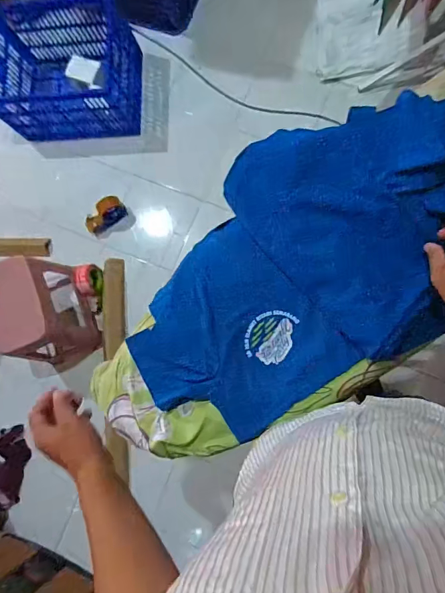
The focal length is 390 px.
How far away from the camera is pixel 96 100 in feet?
4.86

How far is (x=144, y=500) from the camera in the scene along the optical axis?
1.26 meters

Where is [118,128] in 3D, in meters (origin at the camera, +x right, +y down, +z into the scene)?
(-0.366, -0.597, 1.524)

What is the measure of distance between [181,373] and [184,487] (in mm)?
826

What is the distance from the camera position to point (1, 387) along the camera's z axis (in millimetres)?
1476

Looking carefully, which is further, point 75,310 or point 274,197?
point 75,310

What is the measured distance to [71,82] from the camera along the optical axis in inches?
58.44

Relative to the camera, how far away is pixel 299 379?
24.80 inches

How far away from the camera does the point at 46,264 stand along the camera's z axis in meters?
1.37

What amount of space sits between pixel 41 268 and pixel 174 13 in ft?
3.43

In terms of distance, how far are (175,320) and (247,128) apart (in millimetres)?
937

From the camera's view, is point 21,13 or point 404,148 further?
point 21,13

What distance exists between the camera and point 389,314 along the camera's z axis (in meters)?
0.58

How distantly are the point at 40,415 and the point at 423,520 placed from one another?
0.52m

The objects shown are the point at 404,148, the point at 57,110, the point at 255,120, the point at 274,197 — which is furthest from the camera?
the point at 57,110

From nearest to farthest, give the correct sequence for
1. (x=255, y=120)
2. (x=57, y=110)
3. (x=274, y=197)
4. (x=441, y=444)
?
1. (x=441, y=444)
2. (x=274, y=197)
3. (x=255, y=120)
4. (x=57, y=110)

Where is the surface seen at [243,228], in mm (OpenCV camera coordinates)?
(38, -111, 667)

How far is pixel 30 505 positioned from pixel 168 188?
1283 millimetres

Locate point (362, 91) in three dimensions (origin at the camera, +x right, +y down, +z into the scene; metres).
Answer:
(0.493, -0.704, 1.386)

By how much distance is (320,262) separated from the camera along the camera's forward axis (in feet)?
2.08

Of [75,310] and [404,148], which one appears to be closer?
[404,148]

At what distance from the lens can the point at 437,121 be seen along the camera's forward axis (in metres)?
0.57

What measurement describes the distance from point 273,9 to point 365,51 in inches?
14.12
